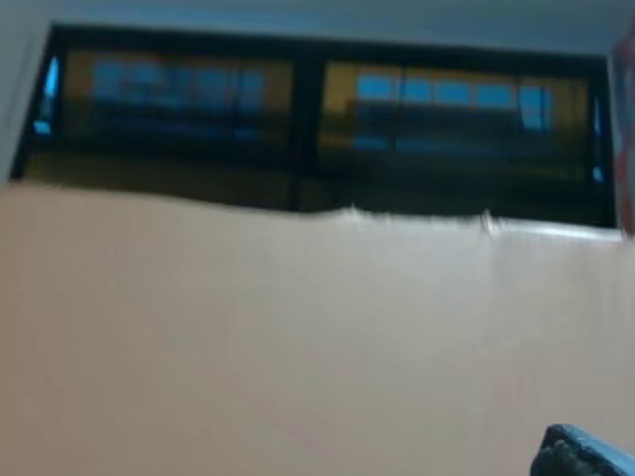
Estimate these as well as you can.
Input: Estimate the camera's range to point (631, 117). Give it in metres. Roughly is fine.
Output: 2.6 m.
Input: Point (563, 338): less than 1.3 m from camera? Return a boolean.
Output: True
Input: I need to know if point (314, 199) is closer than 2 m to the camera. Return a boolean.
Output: False
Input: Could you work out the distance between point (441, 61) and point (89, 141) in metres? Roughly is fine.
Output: 1.5 m.
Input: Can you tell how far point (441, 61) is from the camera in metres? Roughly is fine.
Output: 2.8 m.
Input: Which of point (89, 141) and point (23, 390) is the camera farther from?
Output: Point (89, 141).
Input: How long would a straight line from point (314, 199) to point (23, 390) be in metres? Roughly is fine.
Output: 2.0 m.
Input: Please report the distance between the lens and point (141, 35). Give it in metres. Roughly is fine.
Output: 2.9 m.
